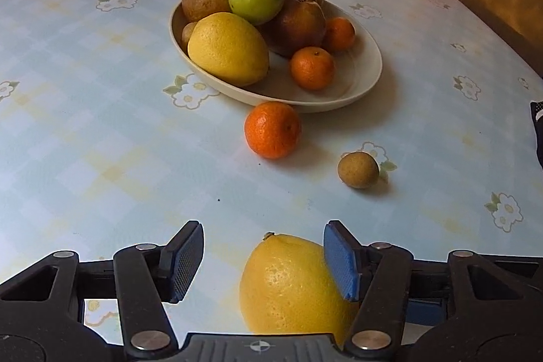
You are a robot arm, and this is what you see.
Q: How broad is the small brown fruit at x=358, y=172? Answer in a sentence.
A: I'd estimate 1.1 inches.
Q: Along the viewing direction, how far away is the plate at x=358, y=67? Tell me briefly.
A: Close to 13.4 inches.
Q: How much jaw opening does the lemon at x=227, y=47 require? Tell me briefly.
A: 2.4 inches
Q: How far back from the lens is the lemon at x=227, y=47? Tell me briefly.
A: Roughly 10.2 inches from the viewpoint.
